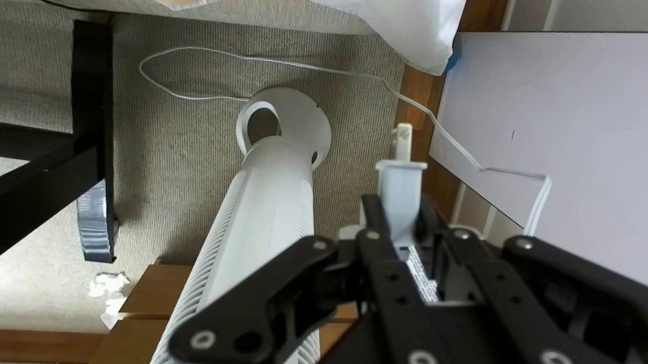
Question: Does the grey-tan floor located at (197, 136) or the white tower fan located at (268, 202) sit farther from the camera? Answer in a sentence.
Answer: Looking at the grey-tan floor located at (197, 136) and the white tower fan located at (268, 202), the one further back is the grey-tan floor.

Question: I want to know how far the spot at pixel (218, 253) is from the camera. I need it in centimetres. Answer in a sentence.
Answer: Relative to the camera, the spot at pixel (218, 253) sits at a depth of 38.3 centimetres.

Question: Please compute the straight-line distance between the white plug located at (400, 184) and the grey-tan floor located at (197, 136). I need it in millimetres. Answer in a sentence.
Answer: The 3D distance between the white plug located at (400, 184) and the grey-tan floor located at (197, 136) comes to 1004 millimetres.

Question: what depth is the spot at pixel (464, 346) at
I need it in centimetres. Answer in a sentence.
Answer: In camera coordinates, the spot at pixel (464, 346) has a depth of 8.2 centimetres.

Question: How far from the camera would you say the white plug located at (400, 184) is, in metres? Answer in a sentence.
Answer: In this image, the depth of the white plug located at (400, 184) is roughly 0.154 metres.

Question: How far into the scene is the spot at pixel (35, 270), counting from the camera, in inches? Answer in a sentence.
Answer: The spot at pixel (35, 270) has a depth from the camera of 46.5 inches.

